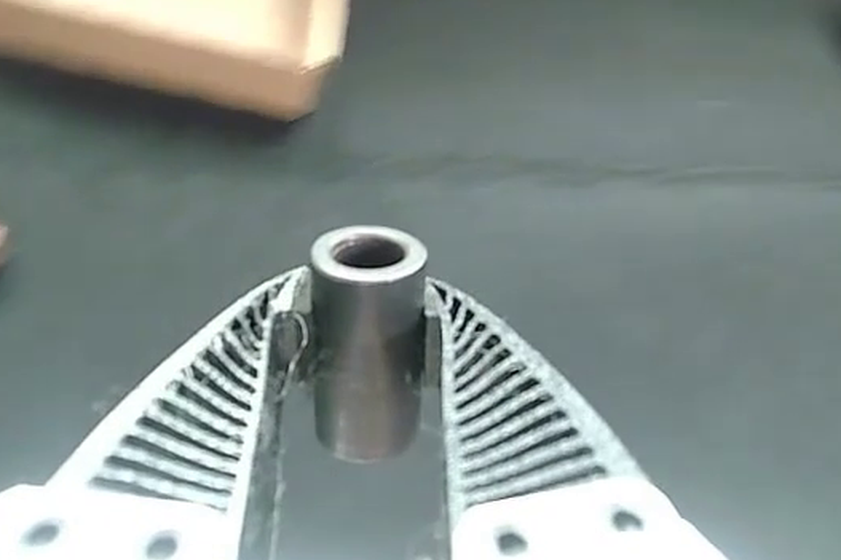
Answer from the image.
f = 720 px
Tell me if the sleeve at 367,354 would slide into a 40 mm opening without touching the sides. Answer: yes
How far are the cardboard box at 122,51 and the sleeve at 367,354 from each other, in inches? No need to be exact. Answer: about 10 in
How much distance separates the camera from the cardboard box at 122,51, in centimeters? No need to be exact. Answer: about 32 cm
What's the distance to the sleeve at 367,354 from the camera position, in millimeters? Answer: about 120 mm
